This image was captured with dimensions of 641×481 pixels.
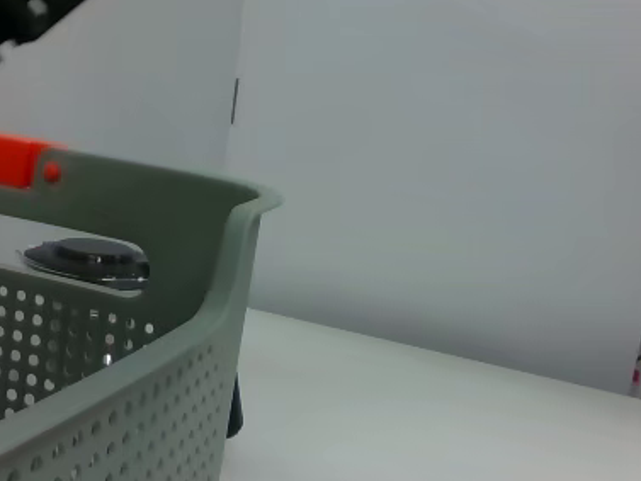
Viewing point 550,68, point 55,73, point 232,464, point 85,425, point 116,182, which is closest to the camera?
point 85,425

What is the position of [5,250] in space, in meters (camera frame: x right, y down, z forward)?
(-0.210, 0.007, 0.679)

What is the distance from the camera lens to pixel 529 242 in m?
0.934

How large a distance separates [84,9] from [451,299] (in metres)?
0.432

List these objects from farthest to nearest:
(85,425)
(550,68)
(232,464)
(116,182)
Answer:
(550,68), (232,464), (116,182), (85,425)

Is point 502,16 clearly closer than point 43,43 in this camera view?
No

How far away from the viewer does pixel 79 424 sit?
0.910 feet

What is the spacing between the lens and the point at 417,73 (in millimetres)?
937

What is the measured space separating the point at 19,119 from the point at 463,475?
1.191 feet

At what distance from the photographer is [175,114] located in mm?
878

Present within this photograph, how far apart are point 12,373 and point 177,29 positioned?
0.432m

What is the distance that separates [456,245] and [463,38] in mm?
182

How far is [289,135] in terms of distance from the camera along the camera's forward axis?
0.975 m

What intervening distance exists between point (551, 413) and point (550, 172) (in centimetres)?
22.7

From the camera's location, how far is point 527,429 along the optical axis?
0.755 metres

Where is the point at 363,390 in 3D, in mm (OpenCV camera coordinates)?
(32, 113, 781)

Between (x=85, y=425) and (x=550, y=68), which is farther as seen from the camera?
(x=550, y=68)

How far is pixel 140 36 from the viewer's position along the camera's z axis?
797mm

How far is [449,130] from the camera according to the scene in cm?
93.7

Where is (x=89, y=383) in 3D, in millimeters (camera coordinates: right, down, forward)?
(-64, 40, 282)

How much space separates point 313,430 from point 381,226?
31.9cm

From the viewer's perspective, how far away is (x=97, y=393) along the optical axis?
0.276 m

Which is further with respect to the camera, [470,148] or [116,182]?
[470,148]
